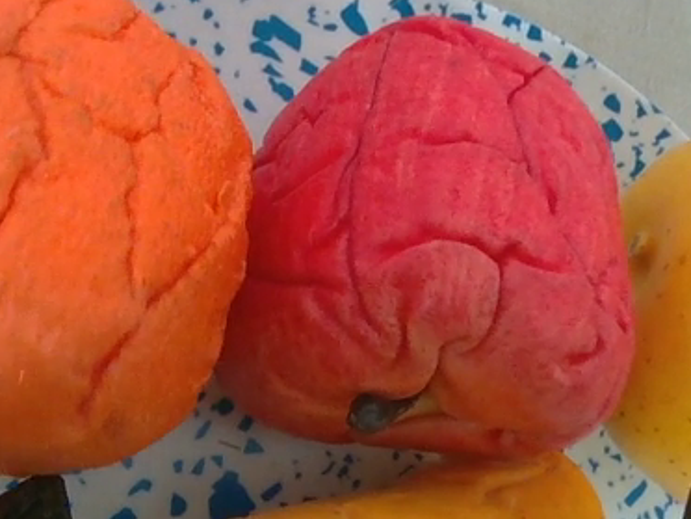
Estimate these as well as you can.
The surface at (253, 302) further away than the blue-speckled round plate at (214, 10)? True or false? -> False.
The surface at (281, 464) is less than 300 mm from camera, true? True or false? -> True.
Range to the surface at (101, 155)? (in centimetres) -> Looks like 6.9 cm.
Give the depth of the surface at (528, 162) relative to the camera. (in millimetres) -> 88 mm or so.
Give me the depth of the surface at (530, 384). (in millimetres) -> About 84 mm from the camera.
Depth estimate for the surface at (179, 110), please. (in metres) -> It's roughly 0.075 m from the lens.
